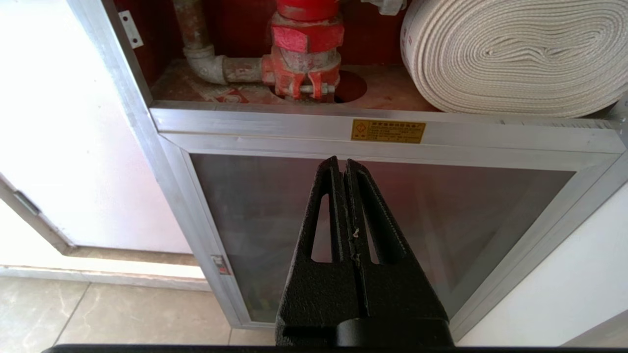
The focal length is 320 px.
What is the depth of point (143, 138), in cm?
45.0
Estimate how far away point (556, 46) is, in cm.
36.7
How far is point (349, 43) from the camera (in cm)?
50.0
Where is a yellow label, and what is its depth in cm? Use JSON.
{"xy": [387, 131], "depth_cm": 41.1}
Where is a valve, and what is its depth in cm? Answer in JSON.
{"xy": [306, 54], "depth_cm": 39.6}
